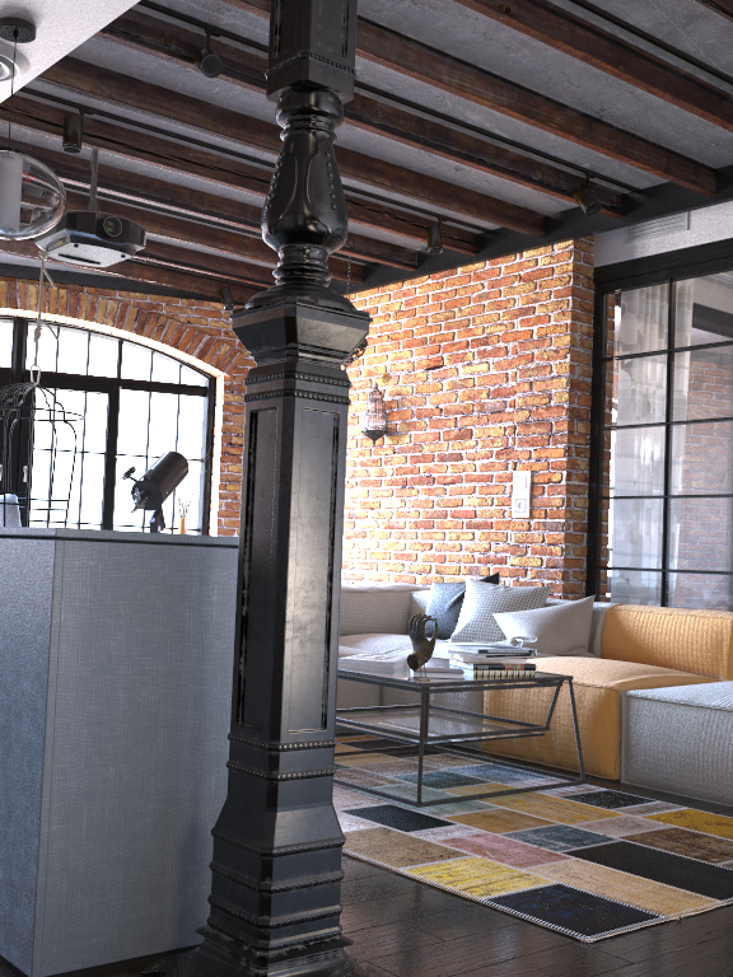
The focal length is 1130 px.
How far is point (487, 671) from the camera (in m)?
4.123
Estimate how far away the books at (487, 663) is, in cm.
413.7
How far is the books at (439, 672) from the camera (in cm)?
394.4
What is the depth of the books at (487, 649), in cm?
414.3
